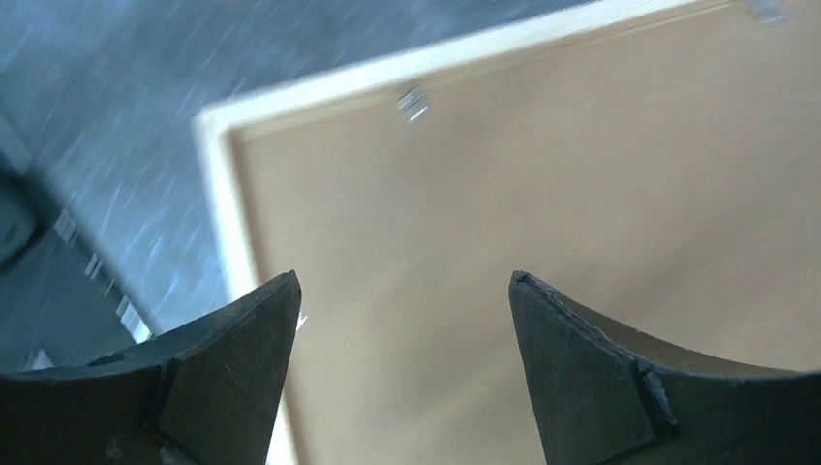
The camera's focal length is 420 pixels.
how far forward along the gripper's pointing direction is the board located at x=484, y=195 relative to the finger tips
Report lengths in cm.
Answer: 8.8 centimetres
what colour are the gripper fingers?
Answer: The gripper fingers are black.
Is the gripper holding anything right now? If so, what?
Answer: Nothing, it's empty
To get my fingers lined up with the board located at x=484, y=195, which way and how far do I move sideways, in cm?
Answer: right 4.5 centimetres
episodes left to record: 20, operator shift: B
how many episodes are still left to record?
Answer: 20 episodes
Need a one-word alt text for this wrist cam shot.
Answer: Gripper
